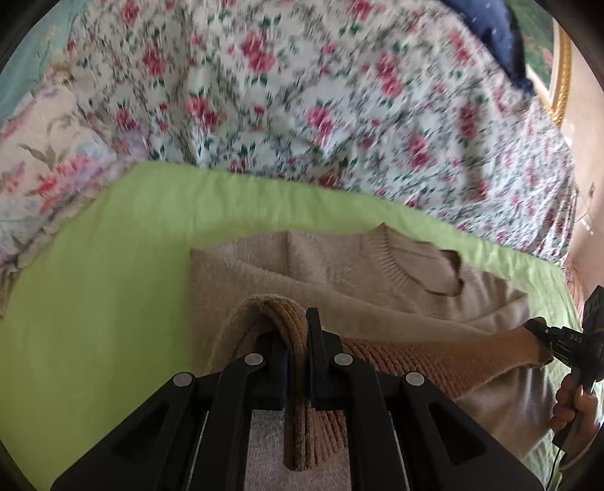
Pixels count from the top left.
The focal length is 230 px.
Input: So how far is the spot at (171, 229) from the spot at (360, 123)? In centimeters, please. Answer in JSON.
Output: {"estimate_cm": 24.8}
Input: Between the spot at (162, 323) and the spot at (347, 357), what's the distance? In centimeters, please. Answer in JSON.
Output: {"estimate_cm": 13.8}
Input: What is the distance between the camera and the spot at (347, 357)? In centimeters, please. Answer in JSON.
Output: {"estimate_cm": 8.0}
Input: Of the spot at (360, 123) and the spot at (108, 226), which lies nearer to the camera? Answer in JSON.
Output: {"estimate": "spot at (108, 226)"}
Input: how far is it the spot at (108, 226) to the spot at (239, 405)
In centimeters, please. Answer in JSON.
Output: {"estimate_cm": 22.4}
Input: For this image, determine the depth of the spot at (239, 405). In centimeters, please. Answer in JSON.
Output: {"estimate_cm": 5.6}
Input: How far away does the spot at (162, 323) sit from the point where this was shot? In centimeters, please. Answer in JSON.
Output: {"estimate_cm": 14.8}
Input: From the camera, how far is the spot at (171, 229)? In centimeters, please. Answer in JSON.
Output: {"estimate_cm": 20.0}
